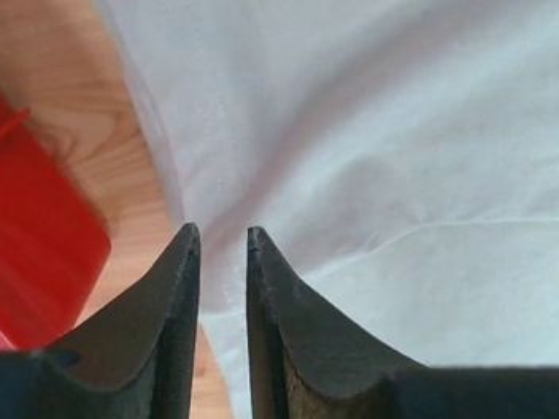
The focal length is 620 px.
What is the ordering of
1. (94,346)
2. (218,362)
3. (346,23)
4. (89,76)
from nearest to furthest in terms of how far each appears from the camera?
(94,346), (346,23), (89,76), (218,362)

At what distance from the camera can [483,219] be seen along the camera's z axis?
19.6 cm

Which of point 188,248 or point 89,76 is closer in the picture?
point 188,248

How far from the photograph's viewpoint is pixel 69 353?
7.5 centimetres

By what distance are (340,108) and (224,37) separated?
0.131 ft

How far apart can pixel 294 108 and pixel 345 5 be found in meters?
0.03

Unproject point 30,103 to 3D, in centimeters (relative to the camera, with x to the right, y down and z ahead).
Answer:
(-8.2, -3.5, 19.7)

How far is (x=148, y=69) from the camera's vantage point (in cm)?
18.5

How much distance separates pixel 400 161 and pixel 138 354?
12.9 centimetres

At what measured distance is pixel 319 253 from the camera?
0.21 m

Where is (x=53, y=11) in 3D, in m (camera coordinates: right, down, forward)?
(-0.069, -0.060, 0.179)

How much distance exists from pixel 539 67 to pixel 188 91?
0.325 feet

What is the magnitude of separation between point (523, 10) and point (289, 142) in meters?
0.07

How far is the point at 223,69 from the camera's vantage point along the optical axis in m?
0.18

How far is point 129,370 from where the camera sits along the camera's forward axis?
0.07 m

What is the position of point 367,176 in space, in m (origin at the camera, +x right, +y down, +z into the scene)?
(0.027, -0.010, 0.194)

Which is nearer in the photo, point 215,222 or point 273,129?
point 273,129

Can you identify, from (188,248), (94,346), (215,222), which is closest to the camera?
(94,346)

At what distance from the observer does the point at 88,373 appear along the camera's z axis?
0.07 metres

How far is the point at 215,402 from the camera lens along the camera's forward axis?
0.26 metres

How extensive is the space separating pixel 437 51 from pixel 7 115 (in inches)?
5.23

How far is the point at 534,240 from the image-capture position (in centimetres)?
19.7

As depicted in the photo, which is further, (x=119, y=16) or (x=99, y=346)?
(x=119, y=16)
